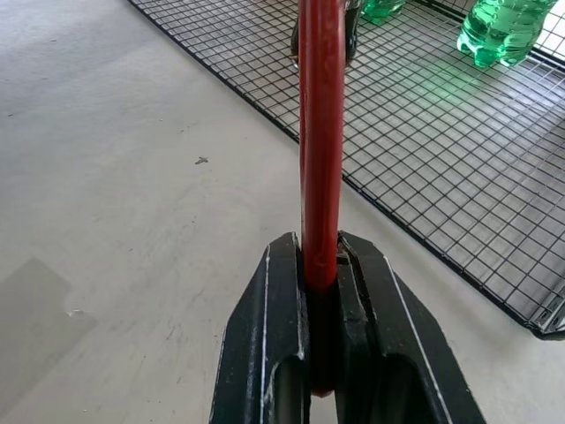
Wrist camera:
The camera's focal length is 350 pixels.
Measured from the camera, the spot at (161, 352) is 0.161 m away.
The opener at pixel (321, 132) lies at roughly 0.064 m from the camera.
The distance from the camera to the spot at (268, 258) is 0.077 m.
